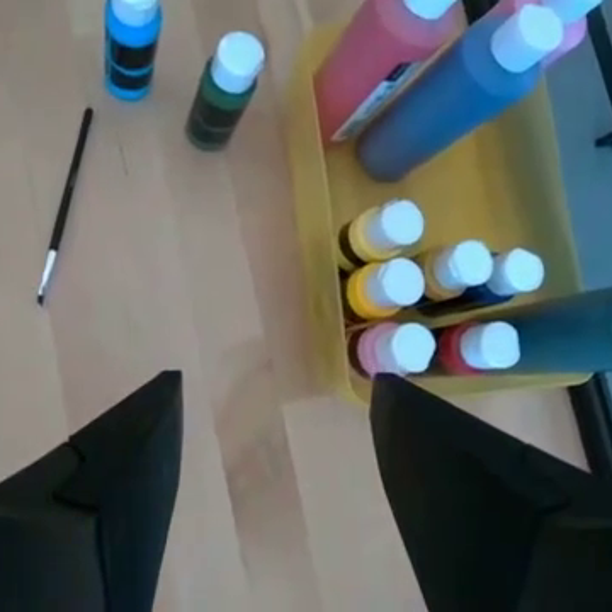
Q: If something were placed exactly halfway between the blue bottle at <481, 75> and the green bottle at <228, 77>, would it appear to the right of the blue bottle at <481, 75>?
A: no
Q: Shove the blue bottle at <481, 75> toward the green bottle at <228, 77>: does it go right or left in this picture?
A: left
